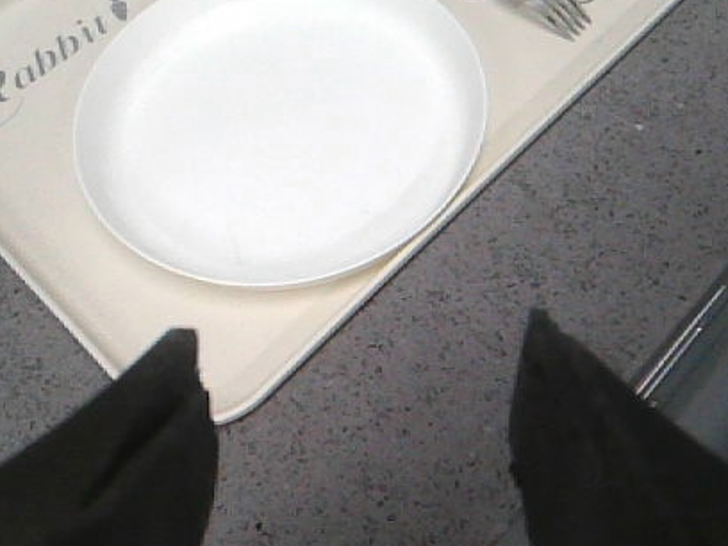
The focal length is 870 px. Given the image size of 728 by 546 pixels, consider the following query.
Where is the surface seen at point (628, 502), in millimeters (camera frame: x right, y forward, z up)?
(26, 87, -22)

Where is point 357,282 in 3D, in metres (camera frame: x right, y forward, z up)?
(-0.003, 0.358, -0.004)

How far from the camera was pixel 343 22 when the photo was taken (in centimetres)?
42.2

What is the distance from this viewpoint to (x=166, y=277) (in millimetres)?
369

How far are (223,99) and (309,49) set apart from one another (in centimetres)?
4.9

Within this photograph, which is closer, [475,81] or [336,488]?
[336,488]

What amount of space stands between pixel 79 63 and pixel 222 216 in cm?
12.4

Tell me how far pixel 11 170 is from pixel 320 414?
18.7 cm

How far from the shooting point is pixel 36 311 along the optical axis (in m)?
0.368

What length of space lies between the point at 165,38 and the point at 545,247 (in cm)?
20.8

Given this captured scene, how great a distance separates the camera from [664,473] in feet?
0.278

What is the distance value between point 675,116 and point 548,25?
0.251 ft

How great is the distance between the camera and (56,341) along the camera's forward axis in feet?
1.183

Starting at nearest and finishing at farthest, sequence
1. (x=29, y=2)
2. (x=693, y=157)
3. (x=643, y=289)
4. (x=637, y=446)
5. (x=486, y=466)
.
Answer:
(x=637, y=446)
(x=486, y=466)
(x=643, y=289)
(x=693, y=157)
(x=29, y=2)

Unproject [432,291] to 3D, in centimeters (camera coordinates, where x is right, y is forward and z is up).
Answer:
(2.8, 35.7, -0.7)

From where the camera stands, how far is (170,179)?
1.274 feet

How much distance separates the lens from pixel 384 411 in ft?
1.101

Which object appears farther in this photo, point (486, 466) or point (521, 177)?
point (521, 177)

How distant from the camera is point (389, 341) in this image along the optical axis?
0.348 m

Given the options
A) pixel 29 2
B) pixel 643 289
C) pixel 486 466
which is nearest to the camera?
pixel 486 466

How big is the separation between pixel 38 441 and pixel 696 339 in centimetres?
31.1

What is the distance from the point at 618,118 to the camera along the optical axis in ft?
1.279

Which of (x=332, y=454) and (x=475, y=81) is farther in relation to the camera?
(x=475, y=81)
